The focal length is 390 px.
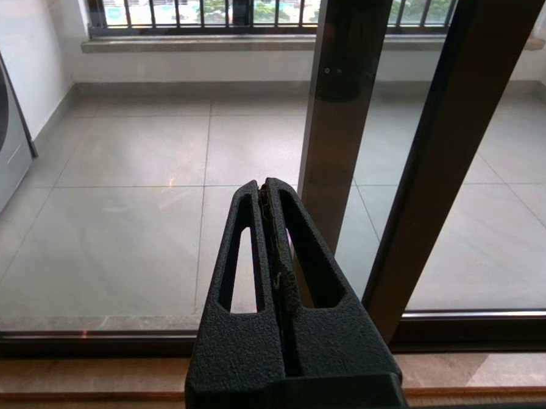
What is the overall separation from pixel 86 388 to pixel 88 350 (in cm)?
8.7

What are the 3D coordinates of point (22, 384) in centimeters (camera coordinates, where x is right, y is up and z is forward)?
(-59.5, -43.0, 86.2)

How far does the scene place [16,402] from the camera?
2.766 ft

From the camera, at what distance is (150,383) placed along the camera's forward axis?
0.883 metres

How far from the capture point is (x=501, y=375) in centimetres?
93.6

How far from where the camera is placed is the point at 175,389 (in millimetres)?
882

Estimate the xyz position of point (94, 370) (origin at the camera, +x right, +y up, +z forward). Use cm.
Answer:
(-43.2, -40.4, 90.0)

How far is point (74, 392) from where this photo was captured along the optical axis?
33.66 inches

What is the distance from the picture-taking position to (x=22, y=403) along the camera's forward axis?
84.4 centimetres

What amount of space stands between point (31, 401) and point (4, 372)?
0.109 m

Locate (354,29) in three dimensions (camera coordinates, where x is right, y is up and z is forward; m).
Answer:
(0.098, 0.212, 0.484)

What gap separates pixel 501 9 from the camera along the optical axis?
0.456m

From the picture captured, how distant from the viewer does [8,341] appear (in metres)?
0.895

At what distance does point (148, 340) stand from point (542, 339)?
94.1 cm

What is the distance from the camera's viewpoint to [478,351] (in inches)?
38.35
